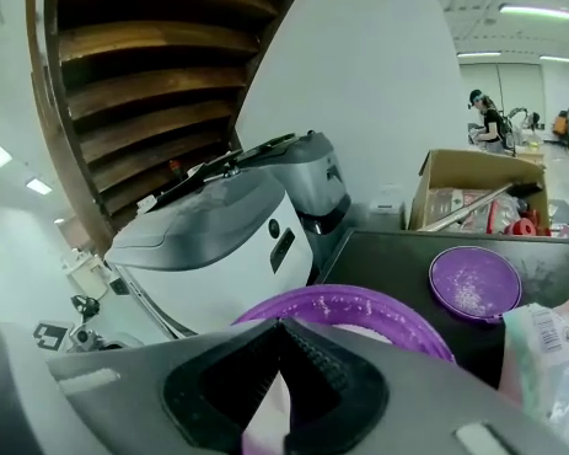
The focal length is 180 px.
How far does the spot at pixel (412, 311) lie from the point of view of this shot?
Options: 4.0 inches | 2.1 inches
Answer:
4.0 inches
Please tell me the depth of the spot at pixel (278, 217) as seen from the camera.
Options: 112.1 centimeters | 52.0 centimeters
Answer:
52.0 centimeters
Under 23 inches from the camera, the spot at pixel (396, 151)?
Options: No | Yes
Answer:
No
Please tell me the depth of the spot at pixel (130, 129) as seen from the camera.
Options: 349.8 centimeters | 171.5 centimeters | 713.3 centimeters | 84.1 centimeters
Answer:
84.1 centimeters
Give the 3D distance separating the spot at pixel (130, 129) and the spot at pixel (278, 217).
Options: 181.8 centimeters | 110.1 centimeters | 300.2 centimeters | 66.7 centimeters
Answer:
110.1 centimeters
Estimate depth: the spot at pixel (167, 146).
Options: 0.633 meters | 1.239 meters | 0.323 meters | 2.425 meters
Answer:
1.239 meters
